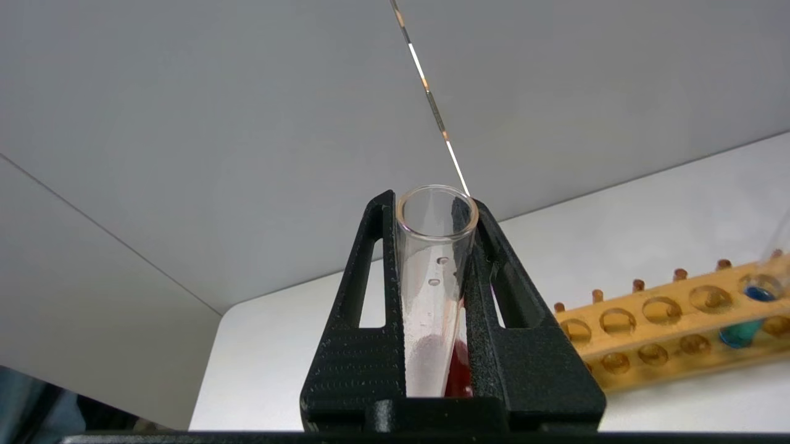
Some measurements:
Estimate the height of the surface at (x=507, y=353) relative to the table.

29.9cm

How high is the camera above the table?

37.3cm

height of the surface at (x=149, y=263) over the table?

12.1cm

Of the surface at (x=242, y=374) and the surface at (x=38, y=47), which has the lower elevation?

The surface at (x=242, y=374)

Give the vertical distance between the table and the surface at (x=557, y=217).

0.0cm

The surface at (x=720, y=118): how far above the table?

4.7cm

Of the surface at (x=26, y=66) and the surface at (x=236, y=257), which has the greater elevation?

The surface at (x=26, y=66)

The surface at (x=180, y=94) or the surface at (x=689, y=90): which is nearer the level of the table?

The surface at (x=689, y=90)

